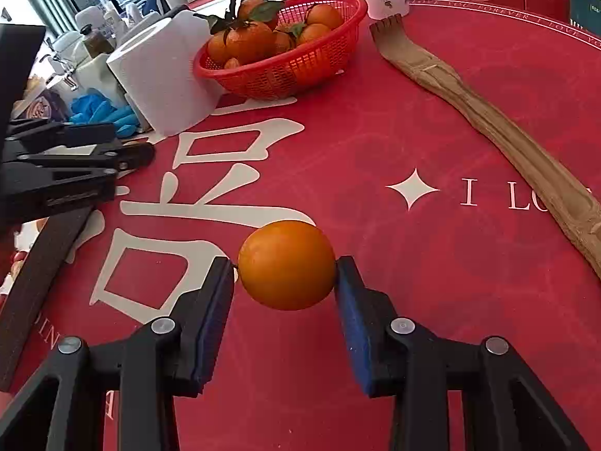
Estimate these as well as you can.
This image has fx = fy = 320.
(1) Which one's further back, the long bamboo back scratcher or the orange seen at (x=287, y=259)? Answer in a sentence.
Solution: In this photo, of the long bamboo back scratcher and the orange seen at (x=287, y=259), the more distant one is the long bamboo back scratcher.
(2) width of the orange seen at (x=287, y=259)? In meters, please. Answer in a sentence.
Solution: A gripper closing on the orange seen at (x=287, y=259) needs an opening of about 0.034m.
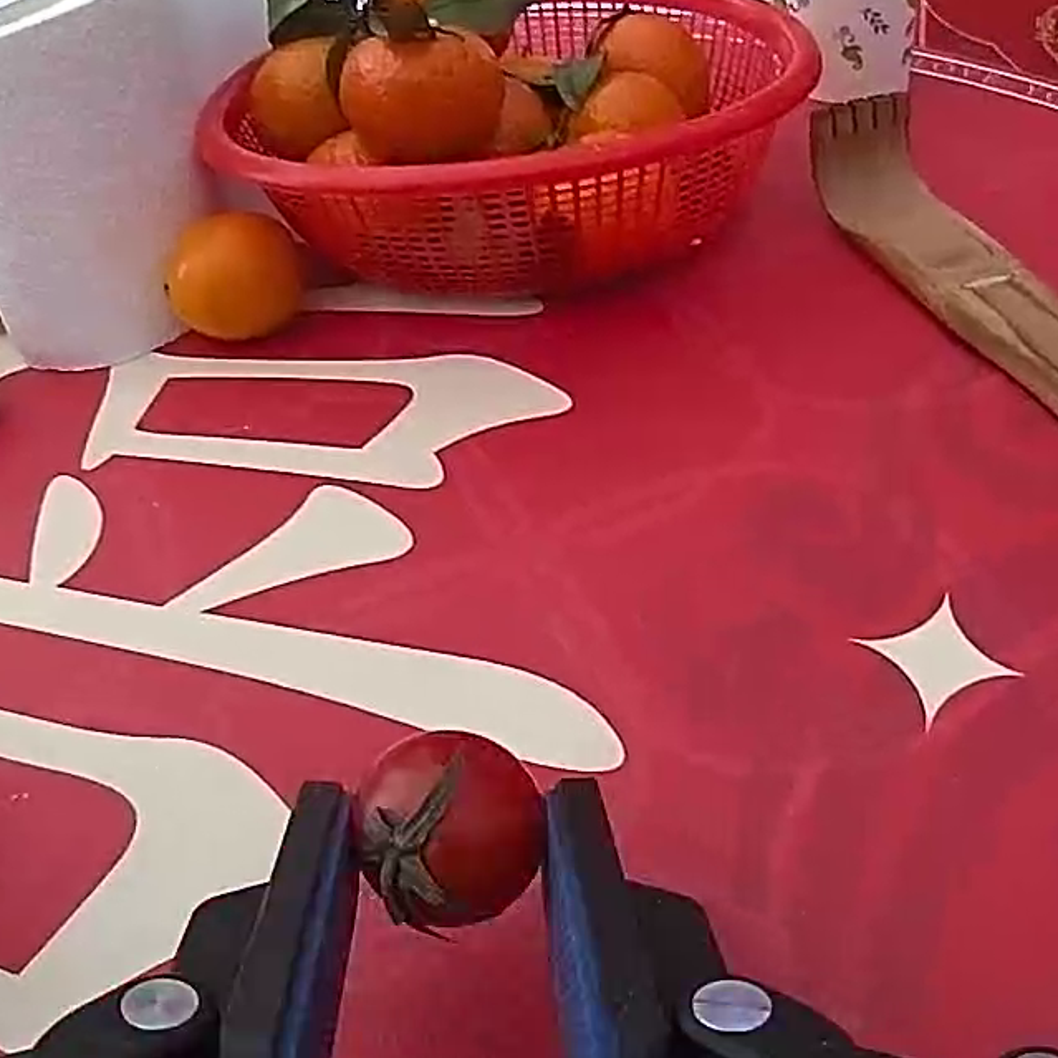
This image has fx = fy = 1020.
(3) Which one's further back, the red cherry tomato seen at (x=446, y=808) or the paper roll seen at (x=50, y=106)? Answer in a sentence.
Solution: In this photo, of the red cherry tomato seen at (x=446, y=808) and the paper roll seen at (x=50, y=106), the more distant one is the paper roll.
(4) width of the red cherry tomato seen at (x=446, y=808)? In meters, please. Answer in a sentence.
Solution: A gripper closing on the red cherry tomato seen at (x=446, y=808) needs an opening of about 0.021m.
